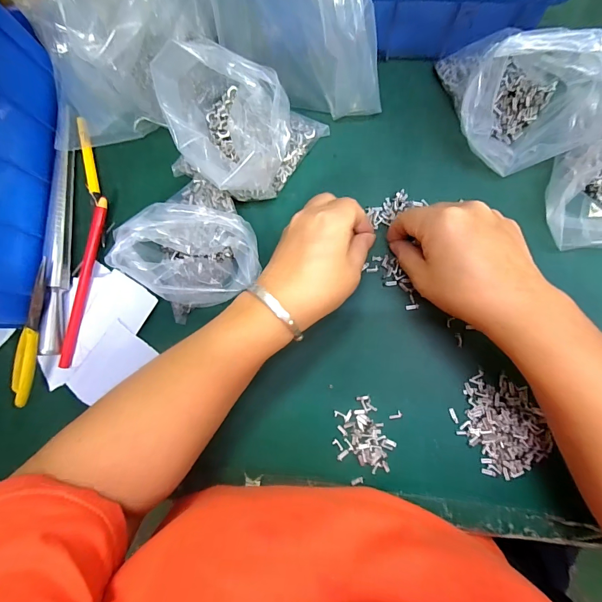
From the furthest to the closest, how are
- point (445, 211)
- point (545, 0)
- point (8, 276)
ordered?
1. point (8, 276)
2. point (545, 0)
3. point (445, 211)

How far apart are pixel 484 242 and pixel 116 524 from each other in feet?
0.91

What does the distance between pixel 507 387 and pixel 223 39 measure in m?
0.36

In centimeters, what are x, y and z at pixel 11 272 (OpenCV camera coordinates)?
(-25.6, -2.5, 30.9)

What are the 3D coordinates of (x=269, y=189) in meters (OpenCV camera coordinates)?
(-0.028, -0.100, 0.314)

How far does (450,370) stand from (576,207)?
0.533 feet

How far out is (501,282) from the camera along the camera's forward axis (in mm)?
215

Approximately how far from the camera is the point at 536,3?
0.838ft

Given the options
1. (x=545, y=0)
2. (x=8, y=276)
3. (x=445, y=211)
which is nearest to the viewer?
(x=445, y=211)

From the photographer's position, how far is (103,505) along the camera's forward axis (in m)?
0.20

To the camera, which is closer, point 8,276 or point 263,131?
point 263,131

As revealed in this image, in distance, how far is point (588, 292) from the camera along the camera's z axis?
0.938 feet

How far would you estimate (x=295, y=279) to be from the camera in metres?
0.24

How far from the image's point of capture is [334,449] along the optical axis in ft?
0.95

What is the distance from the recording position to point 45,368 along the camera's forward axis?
327 millimetres

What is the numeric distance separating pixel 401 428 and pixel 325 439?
6.3 cm

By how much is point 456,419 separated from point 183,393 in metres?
0.21

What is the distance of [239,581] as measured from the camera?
16.7cm

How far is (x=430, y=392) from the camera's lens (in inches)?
11.35

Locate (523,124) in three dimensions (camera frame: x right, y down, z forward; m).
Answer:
(0.190, -0.150, 0.299)

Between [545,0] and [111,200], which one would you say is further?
[111,200]

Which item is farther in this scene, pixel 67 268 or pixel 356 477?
pixel 67 268

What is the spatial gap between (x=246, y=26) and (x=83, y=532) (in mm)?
359
